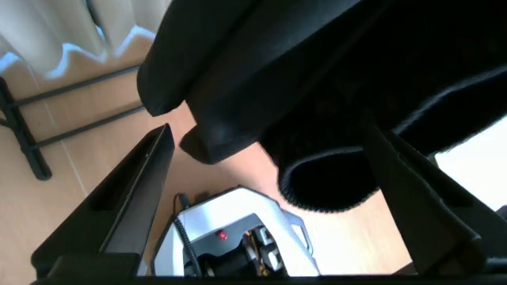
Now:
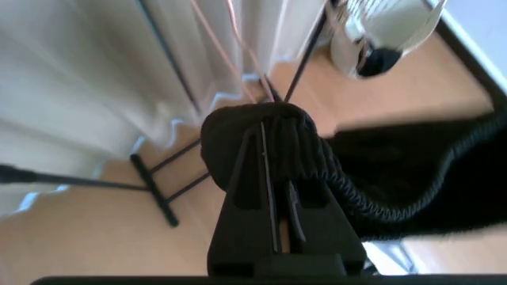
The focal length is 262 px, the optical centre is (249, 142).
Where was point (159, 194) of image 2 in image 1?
[27, 134]
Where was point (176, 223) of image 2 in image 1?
[48, 175]
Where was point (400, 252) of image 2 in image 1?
[301, 231]
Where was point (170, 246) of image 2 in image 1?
[33, 203]
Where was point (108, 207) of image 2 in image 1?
out of view
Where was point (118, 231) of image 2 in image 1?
out of view
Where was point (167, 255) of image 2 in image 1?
[26, 214]
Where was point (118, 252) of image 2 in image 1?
out of view
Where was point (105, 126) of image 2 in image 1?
out of view
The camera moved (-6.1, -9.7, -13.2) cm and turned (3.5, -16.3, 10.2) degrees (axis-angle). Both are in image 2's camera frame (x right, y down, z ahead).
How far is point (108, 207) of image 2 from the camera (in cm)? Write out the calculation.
Same point in image 1: out of view, so can't triangulate
Depth ≈ 125.0 cm
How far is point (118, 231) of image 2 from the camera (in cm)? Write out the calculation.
Same point in image 1: out of view, so can't triangulate
Depth ≈ 122.3 cm
